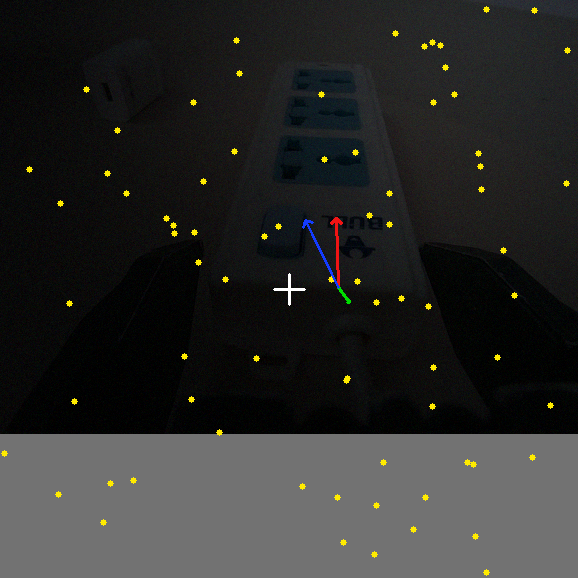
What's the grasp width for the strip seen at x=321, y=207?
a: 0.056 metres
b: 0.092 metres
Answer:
a
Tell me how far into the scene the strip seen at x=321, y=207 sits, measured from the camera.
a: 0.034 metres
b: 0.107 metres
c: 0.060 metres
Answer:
b
